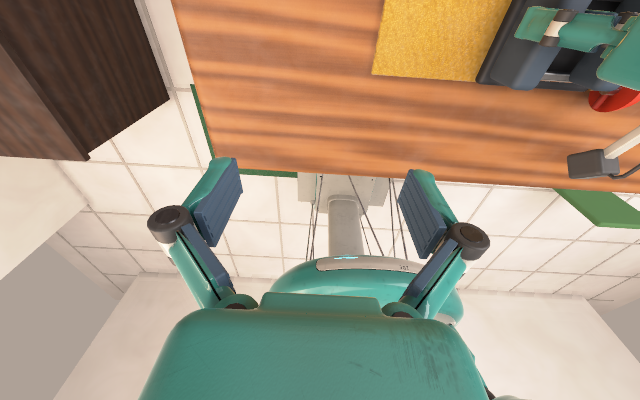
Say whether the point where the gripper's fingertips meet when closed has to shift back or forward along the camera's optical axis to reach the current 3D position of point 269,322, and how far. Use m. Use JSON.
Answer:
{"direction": "back", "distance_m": 0.084}

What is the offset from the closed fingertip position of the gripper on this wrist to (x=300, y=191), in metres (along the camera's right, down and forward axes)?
(-0.110, -0.036, 1.140)

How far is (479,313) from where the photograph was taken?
2098 millimetres

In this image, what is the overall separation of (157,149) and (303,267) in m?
1.244

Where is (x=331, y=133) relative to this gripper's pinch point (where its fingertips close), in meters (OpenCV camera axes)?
(0.019, -0.104, 0.260)

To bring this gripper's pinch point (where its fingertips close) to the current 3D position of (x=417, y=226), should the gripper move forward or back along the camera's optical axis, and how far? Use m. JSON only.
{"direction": "back", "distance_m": 0.022}

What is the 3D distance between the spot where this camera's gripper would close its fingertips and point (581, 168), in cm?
25.0

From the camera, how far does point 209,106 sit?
370 mm

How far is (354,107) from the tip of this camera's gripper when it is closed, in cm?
27.2

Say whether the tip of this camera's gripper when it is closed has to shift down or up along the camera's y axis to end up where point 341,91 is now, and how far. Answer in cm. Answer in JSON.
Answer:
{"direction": "up", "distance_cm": 15.5}

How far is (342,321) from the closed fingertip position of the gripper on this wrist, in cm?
9.2

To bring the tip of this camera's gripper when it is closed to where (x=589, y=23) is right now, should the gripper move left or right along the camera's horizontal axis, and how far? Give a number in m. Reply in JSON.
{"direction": "right", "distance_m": 0.219}

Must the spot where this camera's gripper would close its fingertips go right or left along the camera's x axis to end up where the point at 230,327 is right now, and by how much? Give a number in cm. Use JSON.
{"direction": "left", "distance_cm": 2.1}

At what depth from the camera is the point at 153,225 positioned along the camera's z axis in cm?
8.6

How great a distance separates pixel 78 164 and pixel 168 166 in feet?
1.815

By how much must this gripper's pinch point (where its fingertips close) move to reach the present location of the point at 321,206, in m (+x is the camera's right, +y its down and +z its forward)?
(0.007, 0.048, 1.125)

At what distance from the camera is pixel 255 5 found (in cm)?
28.5

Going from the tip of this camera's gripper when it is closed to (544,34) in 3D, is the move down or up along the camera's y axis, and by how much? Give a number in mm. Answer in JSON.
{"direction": "up", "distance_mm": 142}

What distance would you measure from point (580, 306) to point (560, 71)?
3149 mm

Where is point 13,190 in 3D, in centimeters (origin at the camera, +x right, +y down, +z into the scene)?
(-159.7, -4.9, 118.5)
